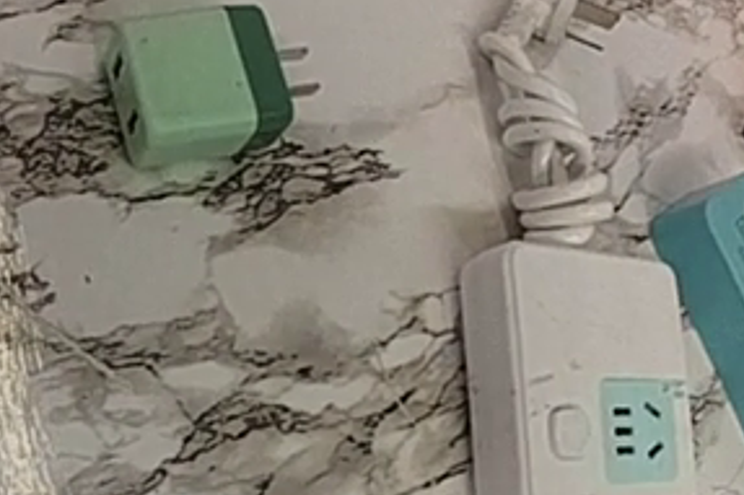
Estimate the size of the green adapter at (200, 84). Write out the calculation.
Physical size ≈ 4.9 cm
Opposite edges: (113, 97), (283, 73)
Size in the image = √((283 - 113)² + (97 - 73)²) = 172 px
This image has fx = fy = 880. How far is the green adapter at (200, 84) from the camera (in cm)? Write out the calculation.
Distance = focal length × physical size / size in the image = 880 × 4.9 / 172 = 25.1 cm
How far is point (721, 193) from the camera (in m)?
0.321
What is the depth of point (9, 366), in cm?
22.0
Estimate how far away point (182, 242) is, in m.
0.249
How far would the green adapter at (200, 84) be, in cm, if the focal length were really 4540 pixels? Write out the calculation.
Distance = focal length × physical size / size in the image = 4540 × 4.9 / 172 = 129.3 cm
